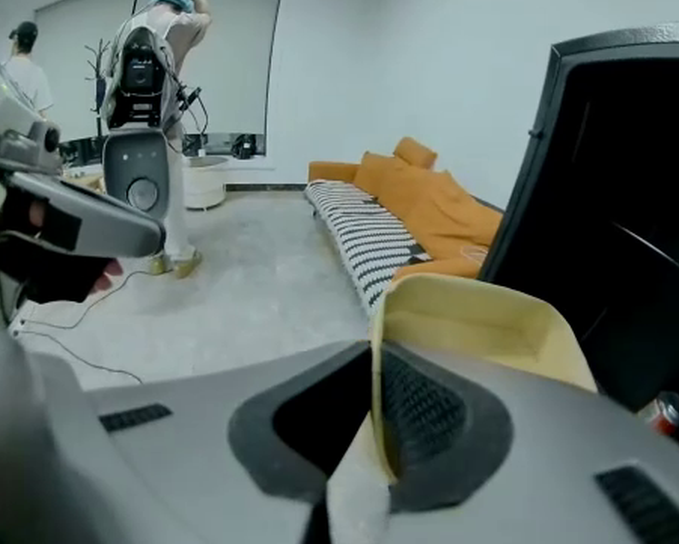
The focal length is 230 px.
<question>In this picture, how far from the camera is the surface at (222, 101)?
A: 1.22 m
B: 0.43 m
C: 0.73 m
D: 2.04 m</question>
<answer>D</answer>
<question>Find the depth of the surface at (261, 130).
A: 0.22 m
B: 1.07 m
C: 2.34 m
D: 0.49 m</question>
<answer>C</answer>
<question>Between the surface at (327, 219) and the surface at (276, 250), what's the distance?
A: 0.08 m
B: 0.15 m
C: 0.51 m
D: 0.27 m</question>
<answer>C</answer>
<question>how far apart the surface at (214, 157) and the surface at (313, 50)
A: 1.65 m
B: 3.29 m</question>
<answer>A</answer>
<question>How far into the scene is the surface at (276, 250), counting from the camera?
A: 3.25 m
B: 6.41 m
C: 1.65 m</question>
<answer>C</answer>
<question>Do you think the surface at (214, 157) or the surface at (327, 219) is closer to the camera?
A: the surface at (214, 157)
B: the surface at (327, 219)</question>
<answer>B</answer>
